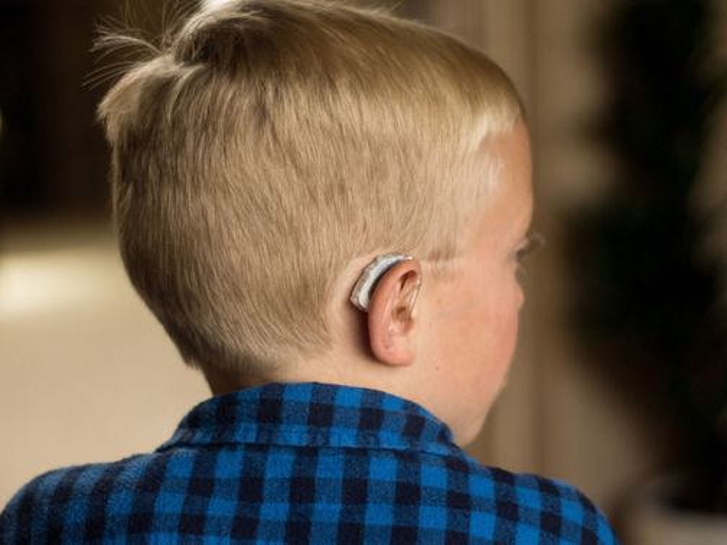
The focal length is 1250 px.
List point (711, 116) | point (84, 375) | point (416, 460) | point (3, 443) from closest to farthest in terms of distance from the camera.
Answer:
1. point (416, 460)
2. point (711, 116)
3. point (3, 443)
4. point (84, 375)

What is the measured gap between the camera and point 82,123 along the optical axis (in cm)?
743

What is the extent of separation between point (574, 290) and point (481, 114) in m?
1.69

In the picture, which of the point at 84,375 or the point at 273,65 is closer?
the point at 273,65

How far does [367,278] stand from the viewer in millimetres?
852

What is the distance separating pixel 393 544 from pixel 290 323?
0.18 m

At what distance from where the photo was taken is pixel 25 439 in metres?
3.59

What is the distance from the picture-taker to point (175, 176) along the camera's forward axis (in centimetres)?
88

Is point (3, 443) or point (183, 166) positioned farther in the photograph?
point (3, 443)

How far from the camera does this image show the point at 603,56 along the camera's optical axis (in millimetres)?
2420

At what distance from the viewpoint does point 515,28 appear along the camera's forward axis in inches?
97.1

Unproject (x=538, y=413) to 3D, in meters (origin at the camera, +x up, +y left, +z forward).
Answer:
(-0.30, -0.37, 2.66)

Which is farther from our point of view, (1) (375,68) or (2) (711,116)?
(2) (711,116)

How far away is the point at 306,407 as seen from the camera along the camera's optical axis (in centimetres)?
83

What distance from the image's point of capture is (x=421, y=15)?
2607 mm

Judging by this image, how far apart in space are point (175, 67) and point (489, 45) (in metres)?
1.63

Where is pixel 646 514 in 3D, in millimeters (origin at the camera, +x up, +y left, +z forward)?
(-478, -560, 2458)

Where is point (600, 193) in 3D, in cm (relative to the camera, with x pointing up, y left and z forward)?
(16, -47, 246)

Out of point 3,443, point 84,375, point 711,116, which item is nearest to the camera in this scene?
point 711,116

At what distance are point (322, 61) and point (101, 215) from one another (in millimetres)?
6623

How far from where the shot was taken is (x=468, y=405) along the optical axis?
3.10ft

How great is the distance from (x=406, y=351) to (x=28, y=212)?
675 cm

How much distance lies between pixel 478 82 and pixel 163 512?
1.20ft
